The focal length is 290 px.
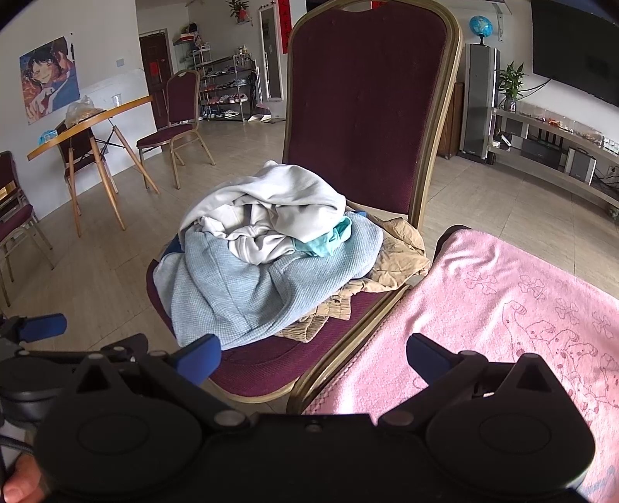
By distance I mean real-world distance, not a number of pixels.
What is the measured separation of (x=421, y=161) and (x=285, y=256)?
0.284 m

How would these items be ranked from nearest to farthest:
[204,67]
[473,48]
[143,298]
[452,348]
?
1. [452,348]
2. [143,298]
3. [473,48]
4. [204,67]

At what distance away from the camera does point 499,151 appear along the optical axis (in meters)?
1.763

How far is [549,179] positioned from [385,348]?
2.322 m

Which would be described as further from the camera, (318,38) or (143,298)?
(143,298)

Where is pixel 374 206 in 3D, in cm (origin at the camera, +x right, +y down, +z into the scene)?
(11.2, -11.6, 52.8)

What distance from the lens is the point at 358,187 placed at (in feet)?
1.764

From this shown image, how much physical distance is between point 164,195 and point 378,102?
1932mm

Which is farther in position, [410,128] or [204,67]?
[204,67]

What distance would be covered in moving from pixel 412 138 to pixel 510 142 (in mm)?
2037

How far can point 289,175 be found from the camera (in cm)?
39.4

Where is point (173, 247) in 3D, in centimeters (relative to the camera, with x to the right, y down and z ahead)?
(-24.0, -3.4, 44.7)

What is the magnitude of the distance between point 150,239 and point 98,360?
1.619m

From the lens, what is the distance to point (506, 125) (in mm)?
1669

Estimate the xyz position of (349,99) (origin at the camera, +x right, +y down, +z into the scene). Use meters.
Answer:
(0.065, -0.322, 0.481)

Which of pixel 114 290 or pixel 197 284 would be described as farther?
pixel 114 290

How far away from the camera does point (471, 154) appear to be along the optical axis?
1971 millimetres

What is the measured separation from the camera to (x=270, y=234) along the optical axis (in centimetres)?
36.8

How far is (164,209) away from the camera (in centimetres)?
169.5

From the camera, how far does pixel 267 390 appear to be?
329 mm

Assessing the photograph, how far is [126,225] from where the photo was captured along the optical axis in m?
1.617

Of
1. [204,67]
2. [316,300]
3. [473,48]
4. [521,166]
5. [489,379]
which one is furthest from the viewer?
[204,67]

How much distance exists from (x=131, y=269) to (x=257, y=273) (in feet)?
4.025
